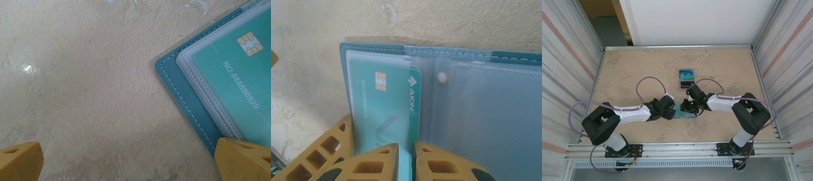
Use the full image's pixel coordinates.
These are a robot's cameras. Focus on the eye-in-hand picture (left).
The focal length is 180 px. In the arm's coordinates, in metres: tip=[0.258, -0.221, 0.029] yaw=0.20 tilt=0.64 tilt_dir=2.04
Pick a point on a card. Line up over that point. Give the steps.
Card: pixel (239, 80)
Going straight down, the gripper lands at: (131, 143)
Gap right in the picture: about 0.059 m
Gap up in the picture: about 0.036 m
Picture right, in the arm's axes = (cos(yaw), sin(yaw)) = (cos(0.20), sin(0.20)) = (0.980, 0.199)
Picture up, in the arm's axes = (-sin(yaw), cos(yaw)) = (-0.199, 0.980)
Move = gap right * picture right + gap up * picture up = 0.059 * (0.980, 0.199) + 0.036 * (-0.199, 0.980) = (0.051, 0.047) m
Goal = tip + move = (0.258, -0.221) + (0.051, 0.047) = (0.309, -0.174) m
Length of the move = sqrt(0.051^2 + 0.047^2) = 0.069 m
Lined up already (within 0.02 m)? 0.069 >= 0.02, so no
